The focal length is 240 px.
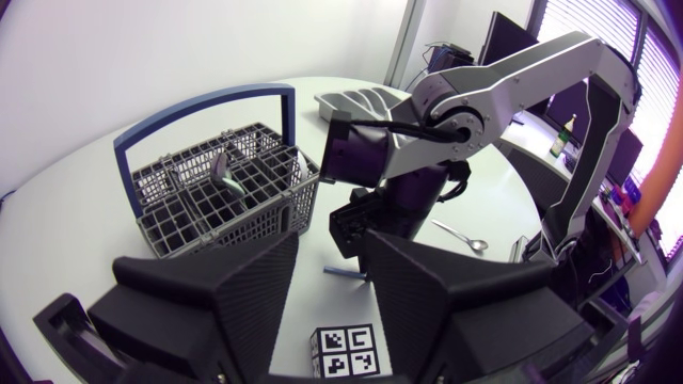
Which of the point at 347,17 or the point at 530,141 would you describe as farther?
the point at 530,141

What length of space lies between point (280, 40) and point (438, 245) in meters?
0.782

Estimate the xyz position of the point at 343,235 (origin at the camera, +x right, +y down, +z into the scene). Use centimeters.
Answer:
(1.1, 5.7, 21.9)

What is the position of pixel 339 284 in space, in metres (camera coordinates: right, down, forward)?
(0.012, 0.154, 0.313)

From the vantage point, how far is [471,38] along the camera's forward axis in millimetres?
1635

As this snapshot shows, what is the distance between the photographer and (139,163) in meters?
0.398

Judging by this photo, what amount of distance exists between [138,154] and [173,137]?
9.9 centimetres

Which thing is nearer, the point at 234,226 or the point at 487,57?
the point at 234,226

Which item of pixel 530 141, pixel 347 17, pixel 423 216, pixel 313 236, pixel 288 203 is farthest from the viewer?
pixel 530 141

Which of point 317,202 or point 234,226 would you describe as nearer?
point 234,226

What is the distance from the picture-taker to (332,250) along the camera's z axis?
354 mm

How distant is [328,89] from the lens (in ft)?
2.716

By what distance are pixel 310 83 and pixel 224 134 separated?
591 millimetres

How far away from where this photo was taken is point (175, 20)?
43.9cm

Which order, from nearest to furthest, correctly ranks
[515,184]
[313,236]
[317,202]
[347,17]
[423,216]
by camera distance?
[423,216] → [313,236] → [317,202] → [515,184] → [347,17]

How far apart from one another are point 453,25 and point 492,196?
1.907 meters

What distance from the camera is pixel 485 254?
38.7 centimetres

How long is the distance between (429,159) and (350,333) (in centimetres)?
18.8

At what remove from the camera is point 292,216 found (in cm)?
30.7

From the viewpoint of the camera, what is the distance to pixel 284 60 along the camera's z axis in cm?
80.7

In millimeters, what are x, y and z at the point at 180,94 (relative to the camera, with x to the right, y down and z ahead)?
(-448, -237, 592)

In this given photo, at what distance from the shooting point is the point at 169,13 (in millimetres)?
411

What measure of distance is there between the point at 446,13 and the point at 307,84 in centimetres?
153.7
